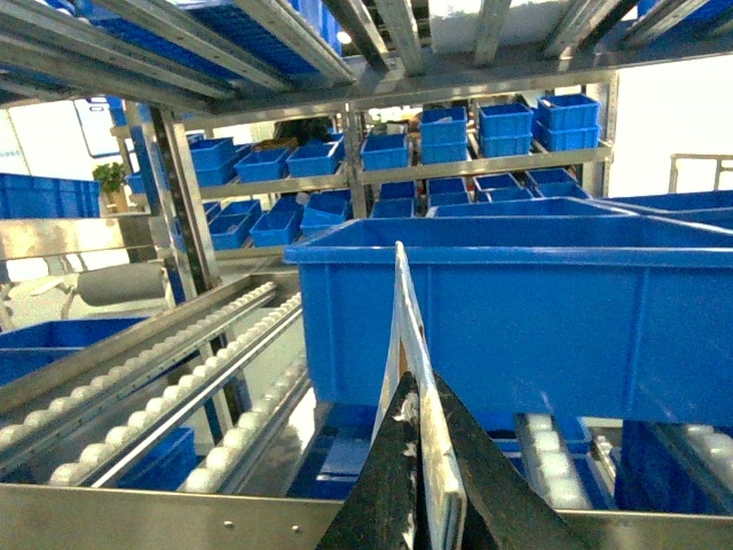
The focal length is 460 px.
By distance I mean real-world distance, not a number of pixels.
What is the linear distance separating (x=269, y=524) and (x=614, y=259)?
36.6 cm

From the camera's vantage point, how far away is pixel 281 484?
1.574ft

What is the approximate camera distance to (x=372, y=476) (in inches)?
2.71

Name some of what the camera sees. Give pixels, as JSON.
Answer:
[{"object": "flower gift bag", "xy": [403, 311]}]

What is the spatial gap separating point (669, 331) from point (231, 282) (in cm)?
98.1

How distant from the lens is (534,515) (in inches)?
2.45

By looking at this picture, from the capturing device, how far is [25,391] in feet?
2.18

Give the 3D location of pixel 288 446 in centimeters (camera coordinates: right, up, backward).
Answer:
(-9.8, -17.6, -50.3)

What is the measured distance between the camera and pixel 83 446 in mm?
583

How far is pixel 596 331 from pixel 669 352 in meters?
0.07

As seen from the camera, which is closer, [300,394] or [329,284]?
[329,284]

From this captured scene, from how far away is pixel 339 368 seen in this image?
0.49 m

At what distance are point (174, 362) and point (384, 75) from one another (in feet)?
2.62

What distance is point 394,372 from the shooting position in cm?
15.2

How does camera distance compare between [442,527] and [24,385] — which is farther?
[24,385]

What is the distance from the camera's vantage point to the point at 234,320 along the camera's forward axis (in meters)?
1.00

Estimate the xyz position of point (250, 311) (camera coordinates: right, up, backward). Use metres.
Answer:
(-0.293, -0.059, -1.060)

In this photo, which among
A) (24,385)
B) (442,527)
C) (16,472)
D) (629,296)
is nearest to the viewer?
(442,527)
